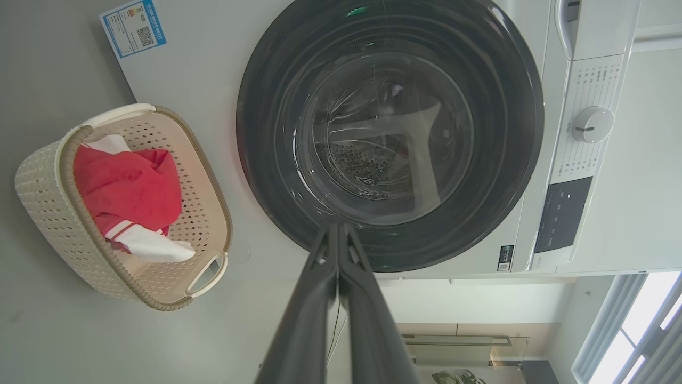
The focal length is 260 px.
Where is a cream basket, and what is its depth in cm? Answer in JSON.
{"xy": [155, 283], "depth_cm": 38.0}
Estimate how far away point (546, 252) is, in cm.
43.3
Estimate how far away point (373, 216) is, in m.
0.47
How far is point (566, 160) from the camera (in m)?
0.35
